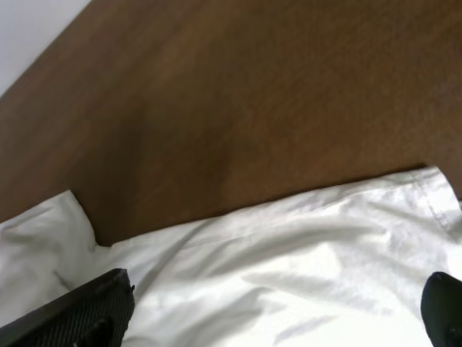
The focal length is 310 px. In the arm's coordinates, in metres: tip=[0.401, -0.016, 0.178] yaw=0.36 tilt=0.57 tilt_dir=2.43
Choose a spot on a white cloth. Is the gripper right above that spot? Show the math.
White cloth: at (300, 271)
Going straight down, the gripper lands at: (340, 227)
Error right in the image ~ -0.035 m
Error up in the image ~ -0.041 m
Image right, in the arm's axes = (cos(yaw), sin(yaw)) = (cos(0.36), sin(0.36)) = (0.936, 0.352)
Image up, in the arm's axes = (-sin(yaw), cos(yaw)) = (-0.352, 0.936)
Move = error right * image right + error up * image up = -0.035 * (0.936, 0.352) + (-0.041) * (-0.352, 0.936) = (-0.018, -0.051) m
Goal = tip + move = (0.401, -0.016) + (-0.018, -0.051) = (0.383, -0.067) m
Length of the move = sqrt((-0.018)**2 + (-0.051)**2) = 0.054 m
Lined up (within 0.02 m)? 0.054 >= 0.02, so no
